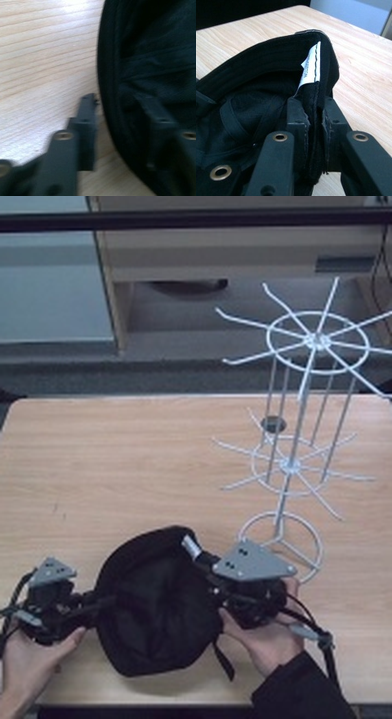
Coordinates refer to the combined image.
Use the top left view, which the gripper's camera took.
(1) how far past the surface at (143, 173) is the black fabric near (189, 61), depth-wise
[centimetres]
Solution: approx. 3.3 cm
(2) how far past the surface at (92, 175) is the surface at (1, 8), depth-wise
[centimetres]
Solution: approx. 4.2 cm
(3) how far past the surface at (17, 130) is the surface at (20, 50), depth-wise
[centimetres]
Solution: approx. 2.7 cm
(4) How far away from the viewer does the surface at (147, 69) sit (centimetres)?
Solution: approx. 12.2 cm
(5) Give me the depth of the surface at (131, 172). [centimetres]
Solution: approx. 12.0 cm
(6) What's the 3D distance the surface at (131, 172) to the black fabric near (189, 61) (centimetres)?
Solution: approx. 8.5 cm
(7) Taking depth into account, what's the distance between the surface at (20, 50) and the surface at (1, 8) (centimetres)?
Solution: approx. 4.9 cm
